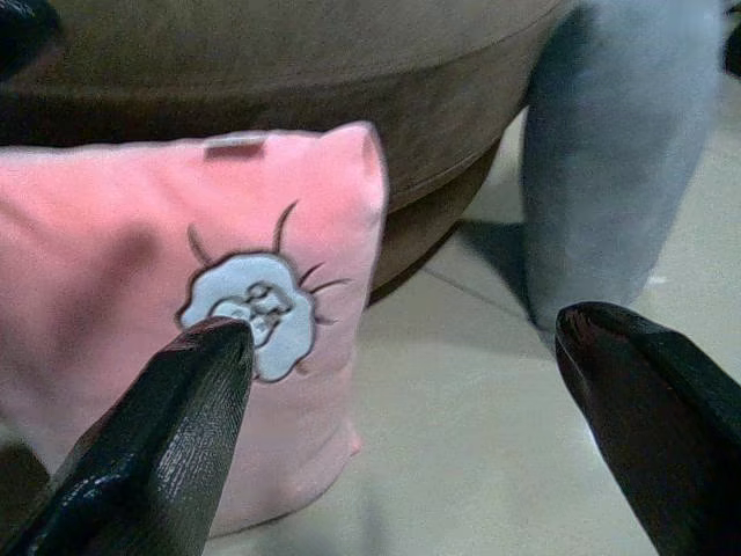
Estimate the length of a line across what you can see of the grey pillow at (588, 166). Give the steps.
True span ≈ 16.1 cm
Edges: (522, 159), (690, 178)
Span in the image = √((690 - 522)² + (178 - 159)²) = 169 px
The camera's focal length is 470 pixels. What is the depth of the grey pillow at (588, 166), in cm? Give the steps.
Depth = focal length × true span / span in the image = 470 × 16.1 / 169 = 44.8 cm
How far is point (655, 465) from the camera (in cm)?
7.3
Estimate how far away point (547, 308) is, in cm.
55.2
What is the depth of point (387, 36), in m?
0.286
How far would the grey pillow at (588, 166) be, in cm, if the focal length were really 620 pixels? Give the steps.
Depth = focal length × true span / span in the image = 620 × 16.1 / 169 = 59.1 cm
